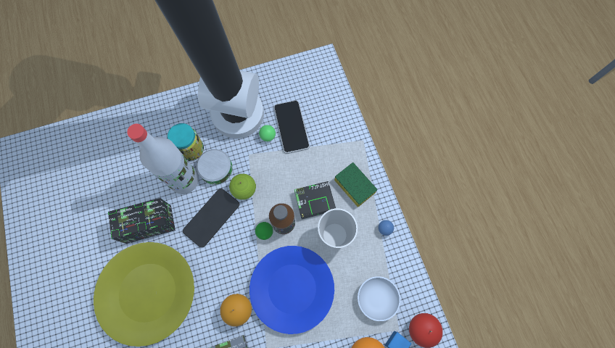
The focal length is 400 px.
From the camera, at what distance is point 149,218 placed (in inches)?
35.67

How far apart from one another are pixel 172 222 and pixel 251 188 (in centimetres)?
20.8

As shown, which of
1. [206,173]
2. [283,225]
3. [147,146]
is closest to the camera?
[147,146]

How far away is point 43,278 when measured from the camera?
0.941 m

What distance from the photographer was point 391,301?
3.013 feet

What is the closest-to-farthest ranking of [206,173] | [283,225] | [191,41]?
1. [191,41]
2. [283,225]
3. [206,173]

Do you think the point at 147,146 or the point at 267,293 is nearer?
the point at 147,146

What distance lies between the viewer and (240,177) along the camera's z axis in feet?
3.137

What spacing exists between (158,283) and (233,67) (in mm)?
525

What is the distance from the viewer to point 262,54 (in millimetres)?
1926

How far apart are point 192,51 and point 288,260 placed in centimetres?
50.8

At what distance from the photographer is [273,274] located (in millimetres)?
939

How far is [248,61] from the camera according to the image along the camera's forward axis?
1.913 m

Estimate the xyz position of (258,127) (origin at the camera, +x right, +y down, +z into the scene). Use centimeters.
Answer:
(-12.8, -12.3, 105.0)

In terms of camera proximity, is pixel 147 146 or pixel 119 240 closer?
pixel 147 146

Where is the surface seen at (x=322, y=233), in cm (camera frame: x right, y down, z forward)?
(3.5, 13.9, 94.1)

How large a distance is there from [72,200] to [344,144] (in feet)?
2.298

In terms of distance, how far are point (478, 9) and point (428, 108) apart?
2.061 ft

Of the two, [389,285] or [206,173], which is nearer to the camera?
[389,285]

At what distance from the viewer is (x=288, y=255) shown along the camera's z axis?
944 millimetres

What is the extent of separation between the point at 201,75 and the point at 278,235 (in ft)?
1.355

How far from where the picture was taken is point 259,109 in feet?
3.402

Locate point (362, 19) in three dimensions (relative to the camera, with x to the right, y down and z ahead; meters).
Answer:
(0.272, -0.769, 1.988)
